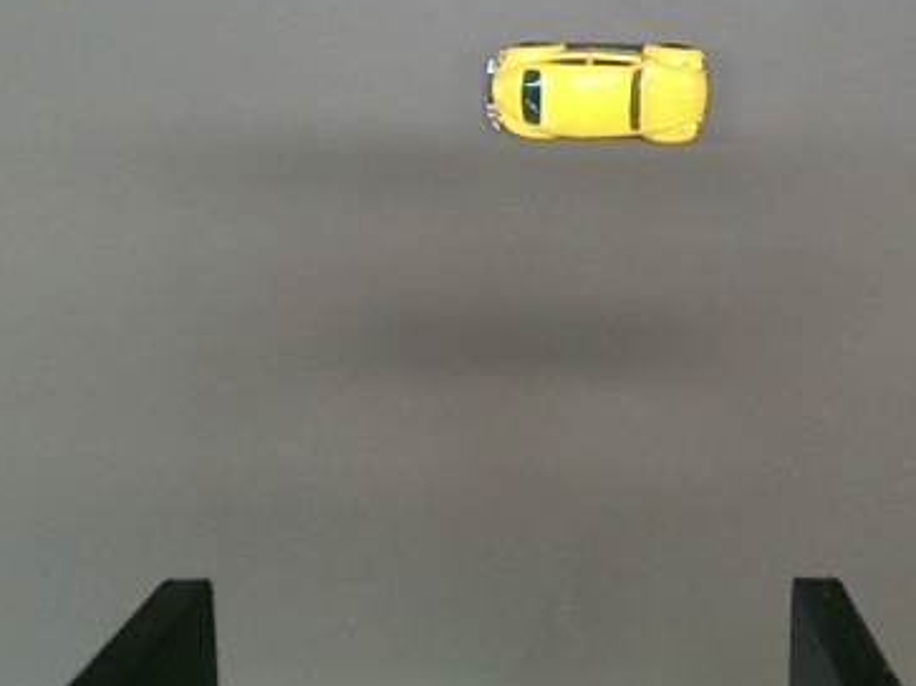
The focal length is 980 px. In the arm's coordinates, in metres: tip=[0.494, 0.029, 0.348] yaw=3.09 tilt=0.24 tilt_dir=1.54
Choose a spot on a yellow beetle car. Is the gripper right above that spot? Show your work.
Yellow beetle car: at (551, 89)
Going straight down, the gripper lands at: (541, 135)
Error right in the image ≈ 0.005 m
Error up in the image ≈ 0.024 m
Image right, in the arm's axes = (cos(yaw), sin(yaw)) = (cos(3.09), sin(3.09)) = (-0.999, 0.052)
Image up, in the arm's axes = (-sin(yaw), cos(yaw)) = (-0.052, -0.999)
Move = error right × image right + error up × image up = 0.005 × (-0.999, 0.052) + 0.024 × (-0.052, -0.999) = (-0.006, -0.024) m
Goal = tip + move = (0.494, 0.029) + (-0.006, -0.024) = (0.488, 0.005) m
Distance to move = √((-0.006)² + (-0.024)²) = 0.025 m
Lined up (within 0.02 m)? 0.025 ≥ 0.02, so no
